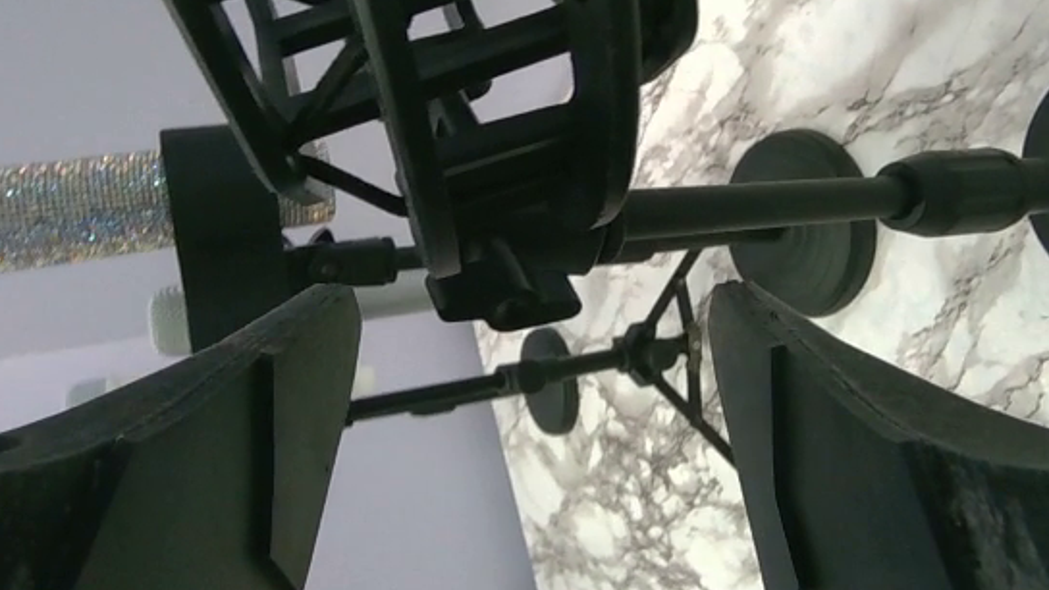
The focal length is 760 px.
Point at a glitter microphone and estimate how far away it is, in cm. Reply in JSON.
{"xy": [29, 216], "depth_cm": 26.5}
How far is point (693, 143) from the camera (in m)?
0.536
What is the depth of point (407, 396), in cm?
43.5
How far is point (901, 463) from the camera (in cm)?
6.8
